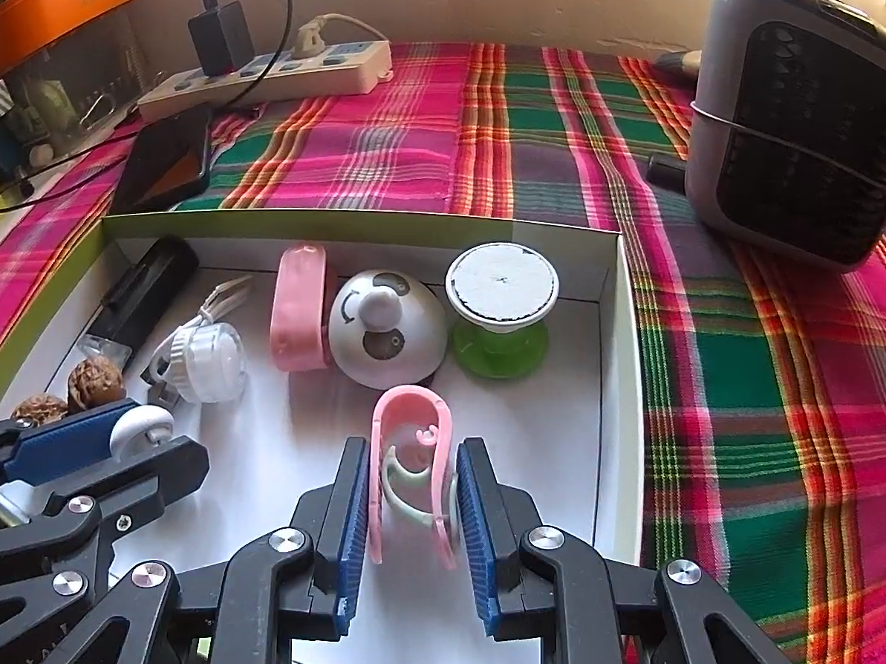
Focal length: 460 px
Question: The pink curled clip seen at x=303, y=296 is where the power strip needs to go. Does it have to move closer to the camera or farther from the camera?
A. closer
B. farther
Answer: A.

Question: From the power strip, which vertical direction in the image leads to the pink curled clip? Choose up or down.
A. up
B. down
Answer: B.

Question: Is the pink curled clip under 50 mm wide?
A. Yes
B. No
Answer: A.

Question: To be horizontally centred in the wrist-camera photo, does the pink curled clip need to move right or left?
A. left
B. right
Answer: B.

